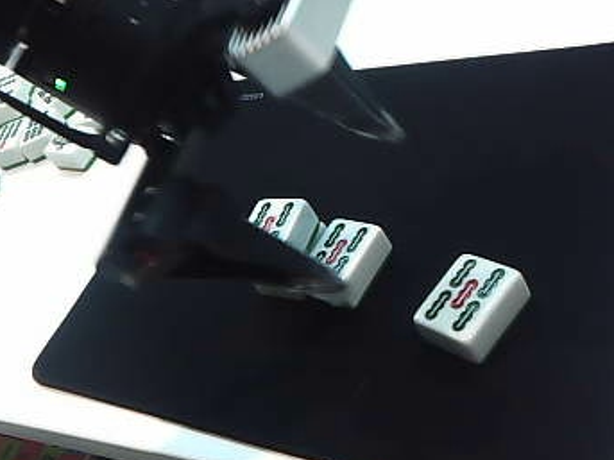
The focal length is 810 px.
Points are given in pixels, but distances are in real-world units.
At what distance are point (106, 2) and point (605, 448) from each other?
10.25 inches

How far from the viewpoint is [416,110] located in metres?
0.530

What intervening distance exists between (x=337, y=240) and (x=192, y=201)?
161 millimetres

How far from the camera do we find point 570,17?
527 millimetres

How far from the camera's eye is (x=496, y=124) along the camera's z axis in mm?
487

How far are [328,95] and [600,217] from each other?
6.03 inches

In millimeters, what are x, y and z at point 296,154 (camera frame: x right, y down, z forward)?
(-7, -51, 556)

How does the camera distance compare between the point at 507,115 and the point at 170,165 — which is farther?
the point at 507,115

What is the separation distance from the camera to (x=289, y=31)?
0.780 ft

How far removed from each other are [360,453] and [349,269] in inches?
3.84

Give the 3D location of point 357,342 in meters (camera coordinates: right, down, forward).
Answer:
(0.026, 0.058, 0.423)

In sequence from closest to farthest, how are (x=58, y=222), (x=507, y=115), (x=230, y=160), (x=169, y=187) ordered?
(x=169, y=187) < (x=507, y=115) < (x=230, y=160) < (x=58, y=222)

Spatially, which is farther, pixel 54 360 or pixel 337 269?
pixel 54 360

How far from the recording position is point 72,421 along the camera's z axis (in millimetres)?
485

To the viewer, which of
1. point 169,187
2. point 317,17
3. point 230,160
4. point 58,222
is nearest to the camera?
point 317,17

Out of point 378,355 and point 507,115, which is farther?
point 507,115

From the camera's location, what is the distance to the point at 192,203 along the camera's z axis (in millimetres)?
300

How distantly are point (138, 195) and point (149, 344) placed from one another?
216mm

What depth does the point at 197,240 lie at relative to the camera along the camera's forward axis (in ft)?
0.995

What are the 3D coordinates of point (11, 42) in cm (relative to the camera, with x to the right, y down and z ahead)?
(-11.0, -7.0, 29.7)

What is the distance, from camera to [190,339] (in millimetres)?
481

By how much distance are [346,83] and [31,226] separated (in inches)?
15.91

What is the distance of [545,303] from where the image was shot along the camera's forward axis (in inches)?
15.39
